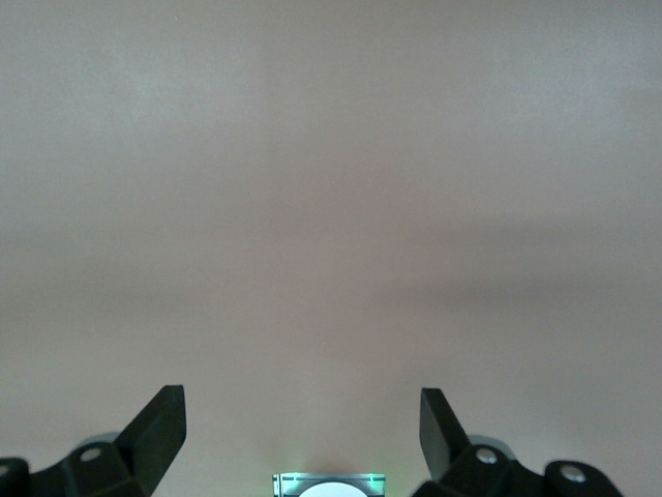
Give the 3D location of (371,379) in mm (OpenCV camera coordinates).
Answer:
(61, 207, 640)

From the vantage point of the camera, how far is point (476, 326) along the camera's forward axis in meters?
0.61

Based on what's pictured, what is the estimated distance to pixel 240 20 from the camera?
498mm

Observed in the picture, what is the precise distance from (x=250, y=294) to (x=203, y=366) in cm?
14.9

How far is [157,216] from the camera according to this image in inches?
22.42

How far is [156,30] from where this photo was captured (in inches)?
19.76

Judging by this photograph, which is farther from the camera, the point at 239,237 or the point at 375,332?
the point at 375,332

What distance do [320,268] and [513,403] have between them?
0.39 m

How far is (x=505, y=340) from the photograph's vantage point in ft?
2.03

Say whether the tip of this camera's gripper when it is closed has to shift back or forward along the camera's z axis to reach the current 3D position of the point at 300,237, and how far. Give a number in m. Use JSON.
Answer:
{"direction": "forward", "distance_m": 0.412}

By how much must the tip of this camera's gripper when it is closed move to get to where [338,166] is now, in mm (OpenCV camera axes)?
(18, -174, 384)

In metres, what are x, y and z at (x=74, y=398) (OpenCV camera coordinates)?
(-0.427, 0.244, 0.655)

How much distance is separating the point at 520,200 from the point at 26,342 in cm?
78.1

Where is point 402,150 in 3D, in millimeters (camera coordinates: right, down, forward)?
(94, -134, 541)

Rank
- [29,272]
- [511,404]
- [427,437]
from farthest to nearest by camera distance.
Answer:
[511,404] → [29,272] → [427,437]

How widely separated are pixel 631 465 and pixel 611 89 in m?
0.62

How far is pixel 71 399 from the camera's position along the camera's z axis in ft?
2.15

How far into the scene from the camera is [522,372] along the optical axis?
635 mm

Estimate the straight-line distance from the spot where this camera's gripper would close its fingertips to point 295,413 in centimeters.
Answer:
54.1

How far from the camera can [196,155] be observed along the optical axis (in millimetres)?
546

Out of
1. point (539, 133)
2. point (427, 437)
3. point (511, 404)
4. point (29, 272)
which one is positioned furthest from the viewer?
point (511, 404)

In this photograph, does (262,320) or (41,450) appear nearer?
(262,320)

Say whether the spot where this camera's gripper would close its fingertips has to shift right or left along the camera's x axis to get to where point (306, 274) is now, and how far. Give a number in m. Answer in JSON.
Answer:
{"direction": "left", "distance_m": 0.029}

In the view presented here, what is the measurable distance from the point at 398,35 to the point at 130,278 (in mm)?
504

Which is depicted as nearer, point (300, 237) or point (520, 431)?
point (300, 237)

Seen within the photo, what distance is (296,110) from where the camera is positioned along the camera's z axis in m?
0.53

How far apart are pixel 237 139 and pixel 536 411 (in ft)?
2.08
